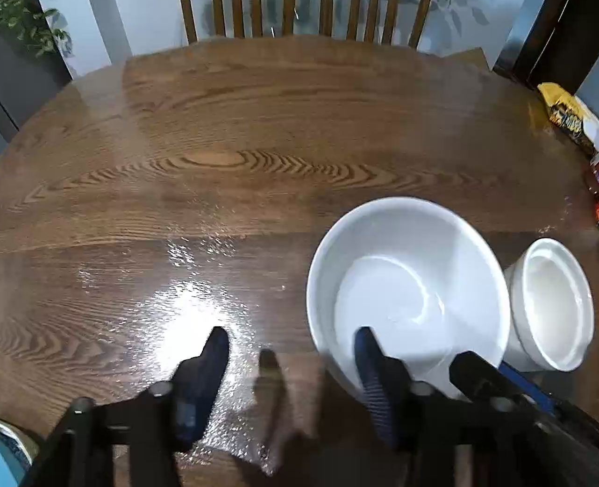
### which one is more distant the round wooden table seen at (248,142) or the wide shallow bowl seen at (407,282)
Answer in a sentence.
That's the round wooden table.

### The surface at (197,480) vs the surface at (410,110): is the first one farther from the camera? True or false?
false

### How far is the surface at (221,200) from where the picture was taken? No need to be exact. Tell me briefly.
20 cm or so.

